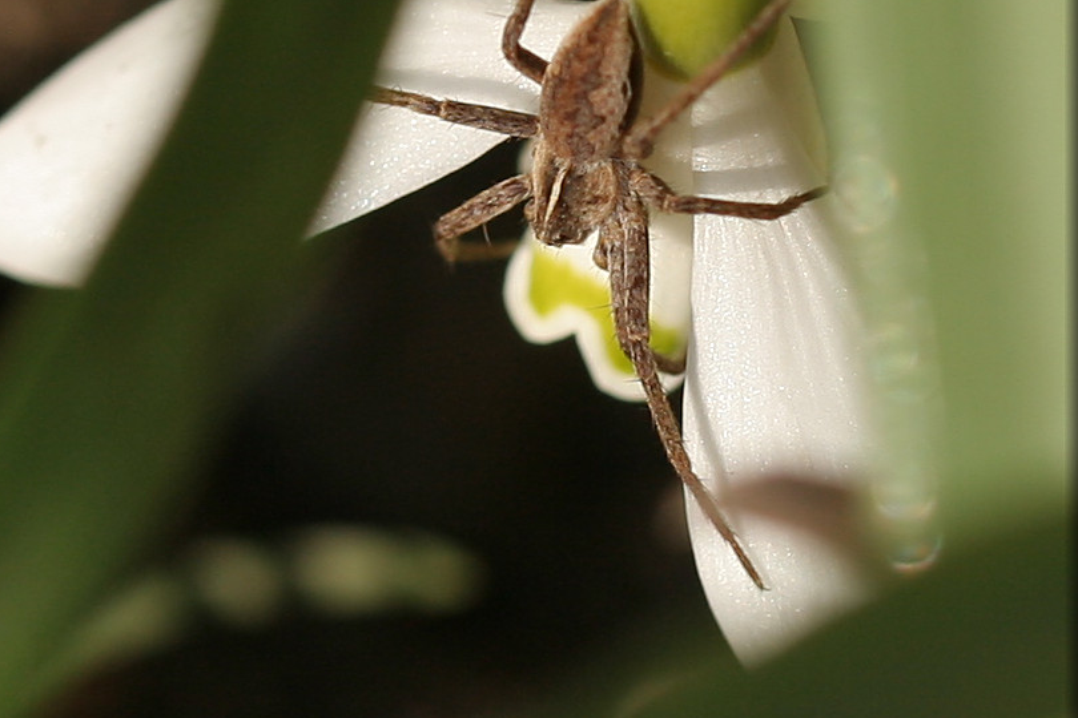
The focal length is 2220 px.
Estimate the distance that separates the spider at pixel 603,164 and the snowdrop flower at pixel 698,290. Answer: ~0.5 cm.
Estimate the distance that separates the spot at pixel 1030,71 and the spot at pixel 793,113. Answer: ~2.9 cm.
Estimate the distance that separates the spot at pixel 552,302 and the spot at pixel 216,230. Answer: ~4.1 cm.
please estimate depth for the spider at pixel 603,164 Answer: ~7.6 cm.
